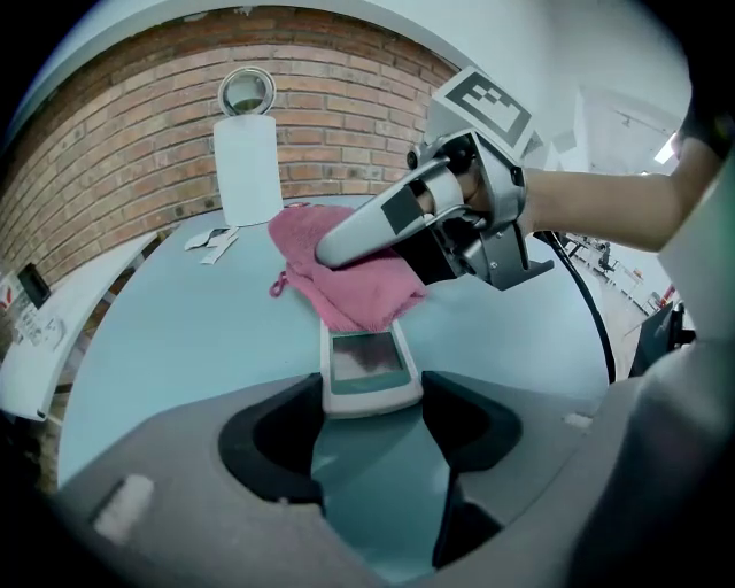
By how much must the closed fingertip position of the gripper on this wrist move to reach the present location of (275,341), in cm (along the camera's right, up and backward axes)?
(-7.9, 1.3, -0.7)

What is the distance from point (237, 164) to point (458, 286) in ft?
1.37

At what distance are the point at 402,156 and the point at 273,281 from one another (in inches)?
28.36

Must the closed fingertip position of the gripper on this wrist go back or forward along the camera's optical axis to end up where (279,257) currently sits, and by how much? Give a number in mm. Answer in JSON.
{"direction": "forward", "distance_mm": 100}

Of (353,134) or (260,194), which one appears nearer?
(260,194)

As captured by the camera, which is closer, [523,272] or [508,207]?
[508,207]

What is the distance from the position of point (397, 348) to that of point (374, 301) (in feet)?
0.12

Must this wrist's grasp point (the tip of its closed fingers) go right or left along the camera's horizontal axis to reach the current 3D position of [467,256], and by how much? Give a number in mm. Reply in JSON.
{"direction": "right", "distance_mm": 61}

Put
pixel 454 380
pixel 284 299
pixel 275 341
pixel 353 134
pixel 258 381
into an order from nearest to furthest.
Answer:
pixel 454 380
pixel 258 381
pixel 275 341
pixel 284 299
pixel 353 134

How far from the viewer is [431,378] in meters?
0.08

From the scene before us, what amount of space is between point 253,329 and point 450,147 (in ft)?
0.61

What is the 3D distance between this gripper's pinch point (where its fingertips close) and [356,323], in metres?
0.04

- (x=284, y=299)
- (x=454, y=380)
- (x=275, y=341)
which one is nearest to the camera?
(x=454, y=380)

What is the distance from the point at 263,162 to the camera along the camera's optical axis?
0.854ft

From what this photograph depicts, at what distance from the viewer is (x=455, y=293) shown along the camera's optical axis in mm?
180

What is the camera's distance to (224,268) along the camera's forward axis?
0.18 metres

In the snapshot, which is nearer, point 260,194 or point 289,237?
point 289,237

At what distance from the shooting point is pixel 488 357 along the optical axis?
117 mm

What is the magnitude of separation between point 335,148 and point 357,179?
13.8 centimetres

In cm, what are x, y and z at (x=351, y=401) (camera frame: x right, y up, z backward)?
(-0.9, -5.7, -7.7)

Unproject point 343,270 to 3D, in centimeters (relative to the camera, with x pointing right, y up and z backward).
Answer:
(-1.9, 1.2, -12.2)

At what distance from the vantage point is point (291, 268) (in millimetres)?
129

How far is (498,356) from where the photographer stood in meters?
0.12

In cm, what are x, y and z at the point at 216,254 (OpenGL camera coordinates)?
(-22.7, 4.9, -20.5)

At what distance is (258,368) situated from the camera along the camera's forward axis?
3.93 inches

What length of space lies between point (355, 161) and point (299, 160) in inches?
7.81

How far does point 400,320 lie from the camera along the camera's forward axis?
0.474 ft
